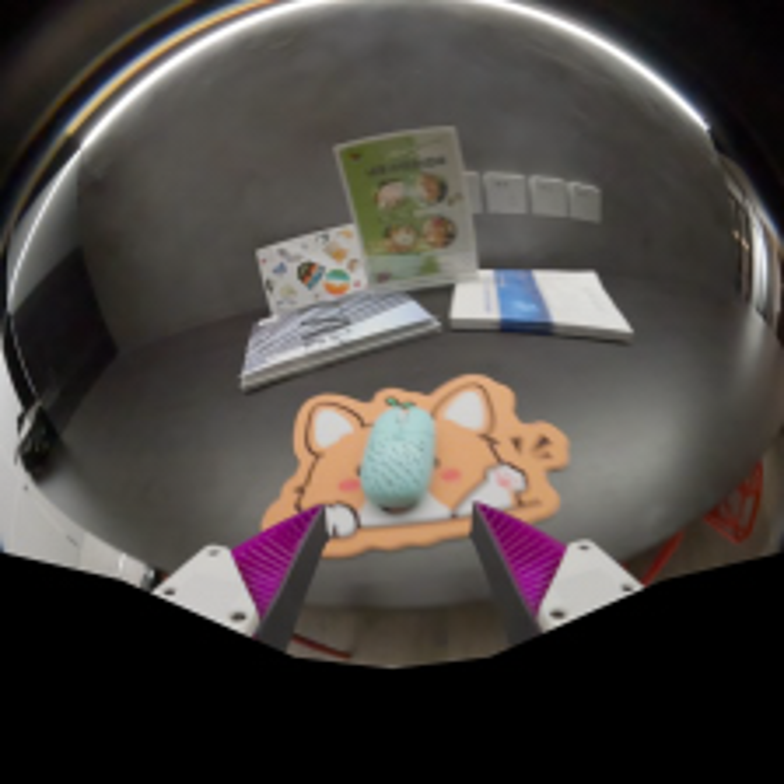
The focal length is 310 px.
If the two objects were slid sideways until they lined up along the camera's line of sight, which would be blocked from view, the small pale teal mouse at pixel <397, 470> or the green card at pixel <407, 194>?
The green card.
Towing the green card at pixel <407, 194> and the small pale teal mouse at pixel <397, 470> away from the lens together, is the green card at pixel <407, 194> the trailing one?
No.
